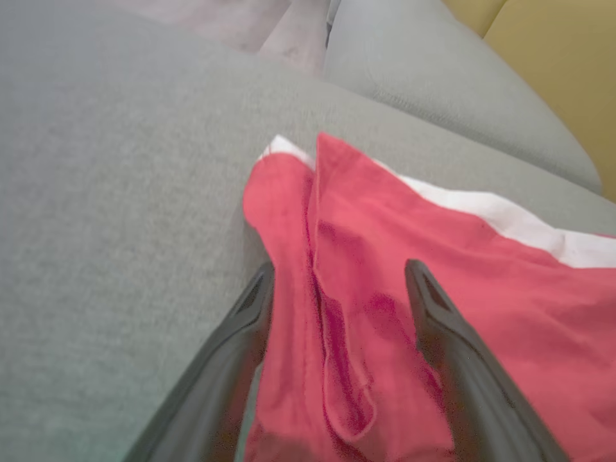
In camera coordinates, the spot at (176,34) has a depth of 28.0 centimetres.
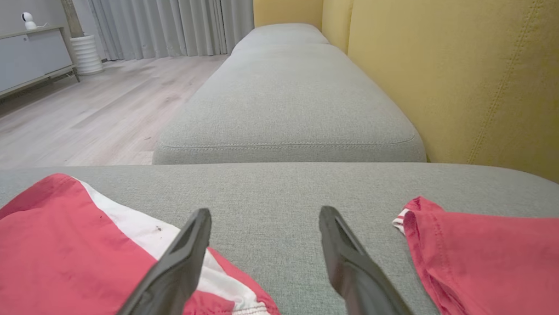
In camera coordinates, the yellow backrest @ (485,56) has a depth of 45.2 centimetres.
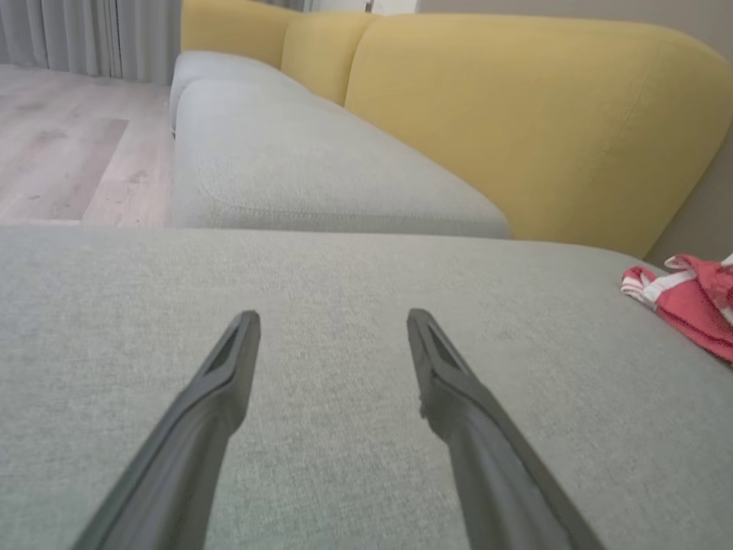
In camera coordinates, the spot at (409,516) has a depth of 14.0 centimetres.
